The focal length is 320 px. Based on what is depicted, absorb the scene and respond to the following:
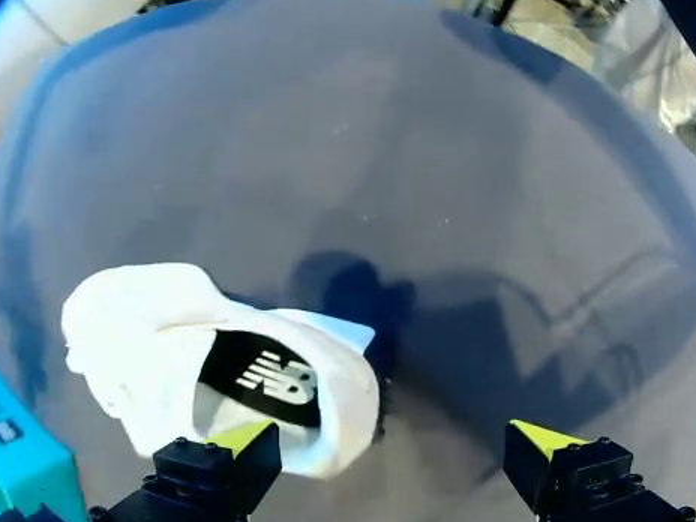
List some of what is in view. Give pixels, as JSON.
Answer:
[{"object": "shoe", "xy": [174, 360]}]

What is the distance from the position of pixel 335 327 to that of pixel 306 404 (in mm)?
62

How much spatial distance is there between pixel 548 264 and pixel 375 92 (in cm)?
21.9

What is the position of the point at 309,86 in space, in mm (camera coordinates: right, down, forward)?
(-41, -168, 270)

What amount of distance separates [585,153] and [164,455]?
1.264ft

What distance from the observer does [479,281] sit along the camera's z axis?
235 mm

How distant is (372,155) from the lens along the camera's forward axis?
255 mm

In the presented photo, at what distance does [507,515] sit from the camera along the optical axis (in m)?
0.198

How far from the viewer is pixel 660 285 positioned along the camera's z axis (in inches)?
8.75

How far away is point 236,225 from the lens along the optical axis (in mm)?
253

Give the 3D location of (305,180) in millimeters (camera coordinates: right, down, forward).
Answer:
(-36, -66, 255)

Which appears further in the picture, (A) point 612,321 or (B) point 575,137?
(B) point 575,137

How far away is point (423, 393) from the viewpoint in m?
0.224

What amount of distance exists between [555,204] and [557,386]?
16.6cm

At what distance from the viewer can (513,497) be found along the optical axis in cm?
20.2

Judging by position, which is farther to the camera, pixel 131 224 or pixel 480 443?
pixel 131 224

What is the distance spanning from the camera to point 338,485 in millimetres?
216
